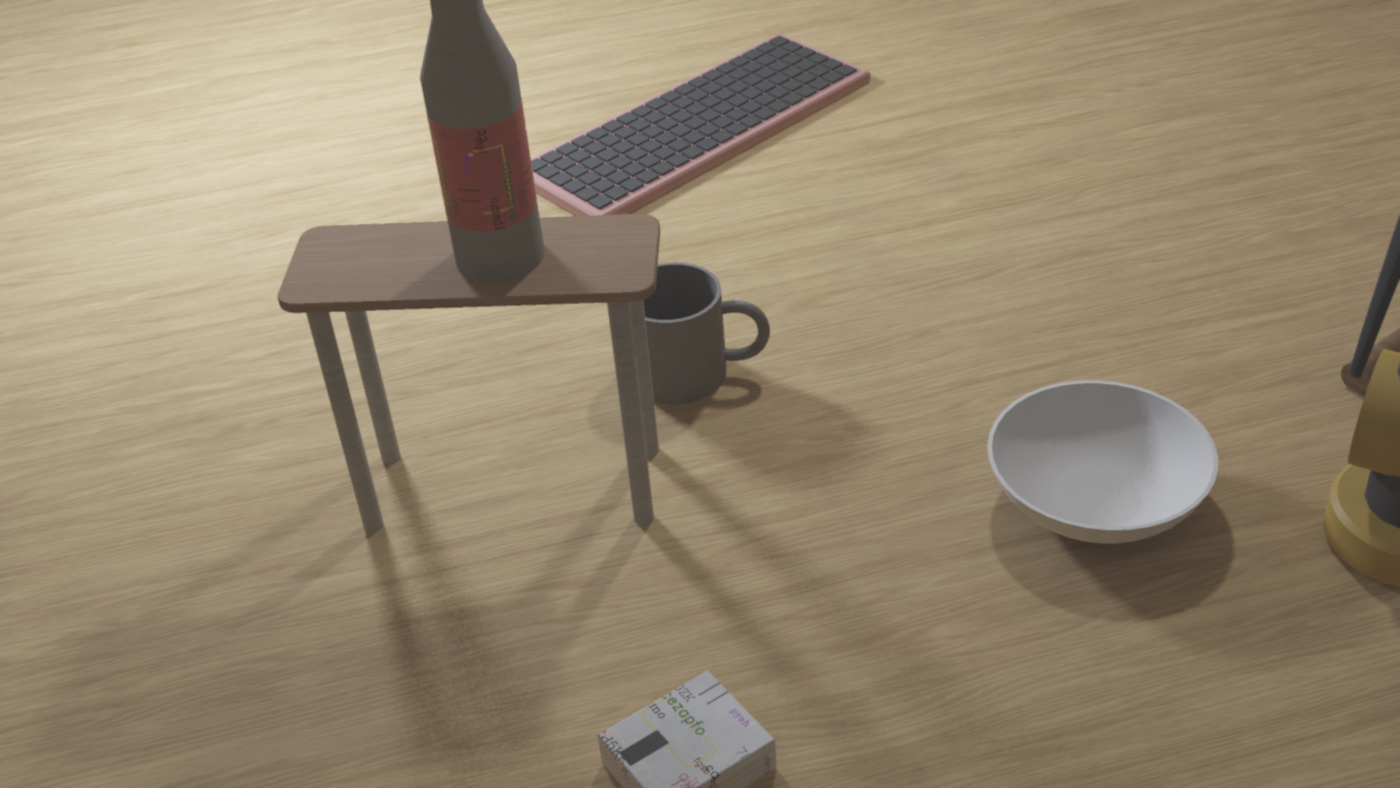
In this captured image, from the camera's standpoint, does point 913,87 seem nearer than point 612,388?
No

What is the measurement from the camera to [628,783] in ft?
3.294

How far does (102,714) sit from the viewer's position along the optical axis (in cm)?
109.2

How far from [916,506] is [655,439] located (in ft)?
0.665

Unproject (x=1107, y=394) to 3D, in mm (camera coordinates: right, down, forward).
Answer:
(300, 0, 1217)

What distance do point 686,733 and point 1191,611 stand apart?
35.2cm

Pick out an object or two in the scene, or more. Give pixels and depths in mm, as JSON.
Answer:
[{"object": "bowl", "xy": [1102, 460], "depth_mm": 1212}, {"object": "mug", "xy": [693, 339], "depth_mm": 1264}]

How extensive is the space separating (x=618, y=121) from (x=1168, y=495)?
69.5cm

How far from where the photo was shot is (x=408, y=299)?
107.2cm

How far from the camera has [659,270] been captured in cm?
131.0

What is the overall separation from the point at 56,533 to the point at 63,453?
0.094 meters

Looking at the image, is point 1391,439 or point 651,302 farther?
point 651,302

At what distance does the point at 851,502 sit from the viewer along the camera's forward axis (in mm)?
1201

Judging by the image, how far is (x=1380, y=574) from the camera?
3.611 feet

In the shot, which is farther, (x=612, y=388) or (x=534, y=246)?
(x=612, y=388)

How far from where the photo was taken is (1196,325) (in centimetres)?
133.5

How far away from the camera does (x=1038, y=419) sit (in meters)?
1.216

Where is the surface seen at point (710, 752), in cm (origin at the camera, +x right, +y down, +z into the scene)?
(0.6, 21.7, 99.9)
